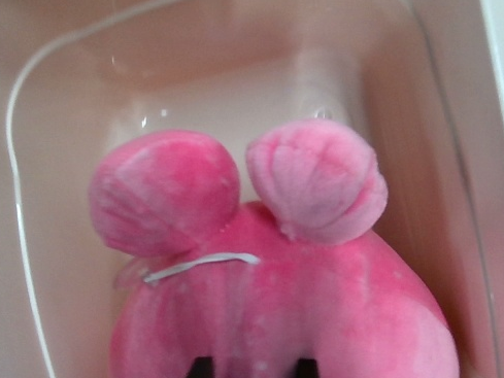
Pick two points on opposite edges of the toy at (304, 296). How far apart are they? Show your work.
True size ≈ 13.5 cm
Endpoints: (119, 319), (422, 282)
Size in the image = √((422 − 119)² + (319 − 282)²) = 305 px
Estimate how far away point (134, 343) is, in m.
0.167
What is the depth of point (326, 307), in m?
0.159
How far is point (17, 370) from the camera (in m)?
0.174
